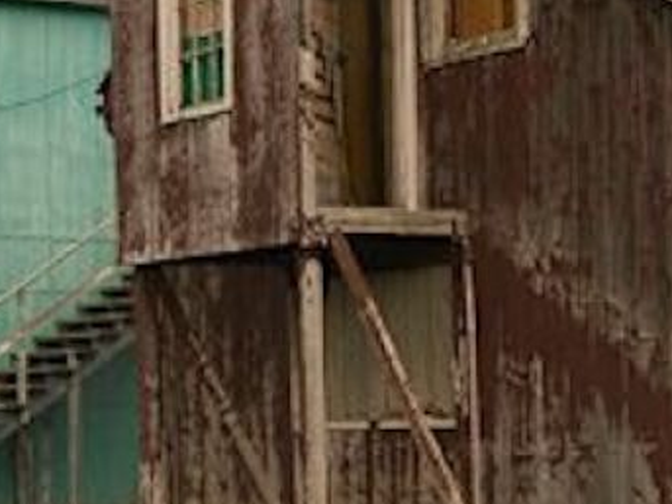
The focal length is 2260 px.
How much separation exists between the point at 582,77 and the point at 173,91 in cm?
302

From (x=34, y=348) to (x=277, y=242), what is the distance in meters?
8.91

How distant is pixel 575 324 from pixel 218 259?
2.63 meters

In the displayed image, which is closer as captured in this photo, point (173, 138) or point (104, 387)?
point (173, 138)

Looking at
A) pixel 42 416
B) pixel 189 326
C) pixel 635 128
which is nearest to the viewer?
pixel 635 128

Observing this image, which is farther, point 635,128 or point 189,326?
point 189,326

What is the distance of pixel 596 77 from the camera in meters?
14.1

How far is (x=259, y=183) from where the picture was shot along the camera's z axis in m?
14.7

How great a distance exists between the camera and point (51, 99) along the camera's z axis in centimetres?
2441

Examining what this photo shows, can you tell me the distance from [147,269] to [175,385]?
4.71 ft

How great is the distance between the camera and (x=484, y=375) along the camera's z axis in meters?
14.9

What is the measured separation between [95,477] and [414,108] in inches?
383

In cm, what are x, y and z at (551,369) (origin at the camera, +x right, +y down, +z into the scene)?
(136, 74, 1443)

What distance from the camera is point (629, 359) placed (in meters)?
13.9

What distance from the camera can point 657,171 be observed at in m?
13.7

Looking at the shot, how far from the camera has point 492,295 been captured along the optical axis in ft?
48.9

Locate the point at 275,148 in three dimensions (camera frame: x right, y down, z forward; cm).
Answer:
(-39, -67, 1451)

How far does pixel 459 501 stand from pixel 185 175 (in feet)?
9.83

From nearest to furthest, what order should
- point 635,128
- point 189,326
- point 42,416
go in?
point 635,128, point 189,326, point 42,416

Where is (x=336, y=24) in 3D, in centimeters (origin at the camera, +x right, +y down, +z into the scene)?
(0, -155, 1541)

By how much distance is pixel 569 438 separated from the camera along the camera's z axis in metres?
14.3

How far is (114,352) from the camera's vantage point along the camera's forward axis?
23.1m

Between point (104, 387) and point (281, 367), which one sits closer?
point (281, 367)
